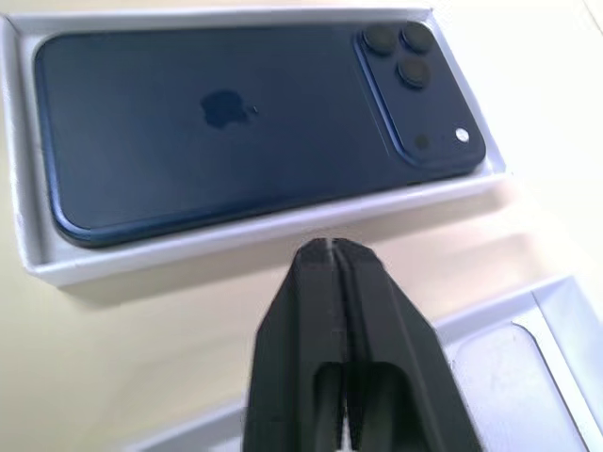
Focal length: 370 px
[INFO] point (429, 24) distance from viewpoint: 7.6 in.
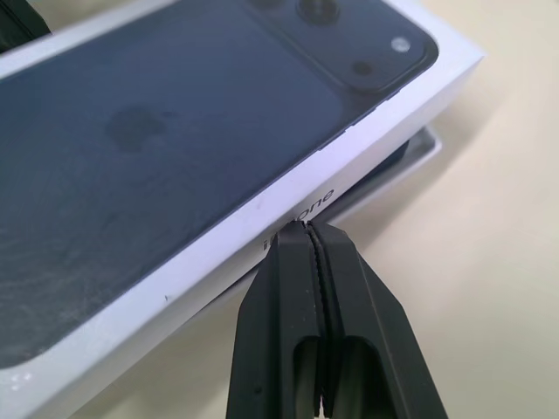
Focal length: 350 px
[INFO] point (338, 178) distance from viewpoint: 3.8 in.
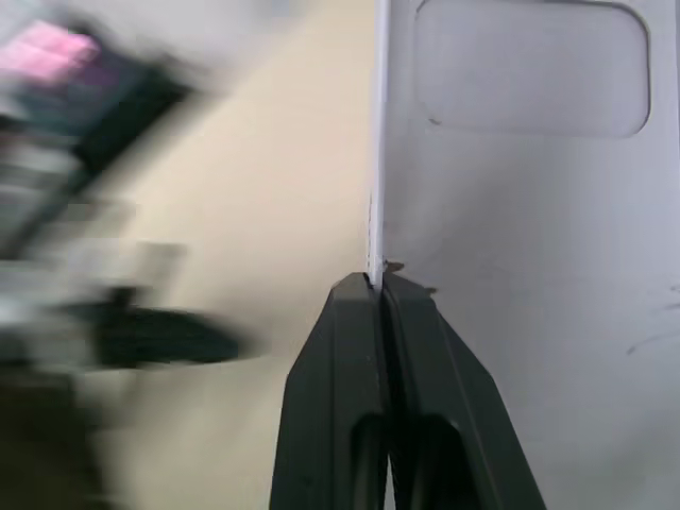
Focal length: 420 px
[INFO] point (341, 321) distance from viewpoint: 2.8 in.
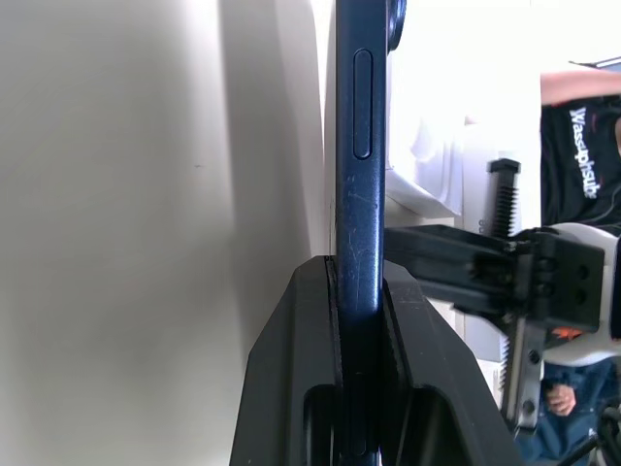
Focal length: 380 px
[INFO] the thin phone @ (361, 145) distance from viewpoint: 3.0 in.
